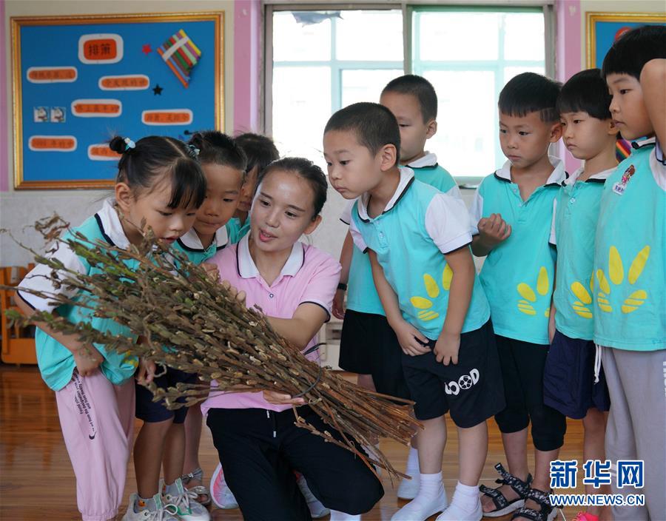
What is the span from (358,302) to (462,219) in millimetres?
471

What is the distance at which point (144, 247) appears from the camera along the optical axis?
4.68 feet

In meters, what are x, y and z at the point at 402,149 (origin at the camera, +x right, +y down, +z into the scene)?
(0.21, -0.34, 2.10)

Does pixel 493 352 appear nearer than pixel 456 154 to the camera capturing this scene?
Yes

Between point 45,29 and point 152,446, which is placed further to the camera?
point 45,29

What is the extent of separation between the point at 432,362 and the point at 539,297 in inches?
13.6

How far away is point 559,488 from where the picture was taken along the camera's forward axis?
6.55ft

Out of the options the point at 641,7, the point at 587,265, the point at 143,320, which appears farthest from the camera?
the point at 641,7

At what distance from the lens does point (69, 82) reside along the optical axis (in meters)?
4.47

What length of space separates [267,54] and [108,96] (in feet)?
3.48

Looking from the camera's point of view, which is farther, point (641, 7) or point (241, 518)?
point (641, 7)

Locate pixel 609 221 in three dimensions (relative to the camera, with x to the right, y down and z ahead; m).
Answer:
(0.63, -0.09, 1.58)

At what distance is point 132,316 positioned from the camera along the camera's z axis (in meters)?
1.35

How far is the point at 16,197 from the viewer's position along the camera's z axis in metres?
4.48

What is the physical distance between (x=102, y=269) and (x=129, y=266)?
0.19 m

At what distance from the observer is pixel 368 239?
1.89 meters

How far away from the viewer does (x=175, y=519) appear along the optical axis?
6.05 ft

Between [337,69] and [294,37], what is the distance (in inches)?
14.1

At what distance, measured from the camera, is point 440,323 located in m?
1.89

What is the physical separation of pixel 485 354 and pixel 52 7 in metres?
3.87

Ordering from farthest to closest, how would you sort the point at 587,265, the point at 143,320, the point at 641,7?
the point at 641,7, the point at 587,265, the point at 143,320

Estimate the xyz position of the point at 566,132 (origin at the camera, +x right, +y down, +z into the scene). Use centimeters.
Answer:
(61, -33, 181)

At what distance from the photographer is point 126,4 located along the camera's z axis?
4383mm
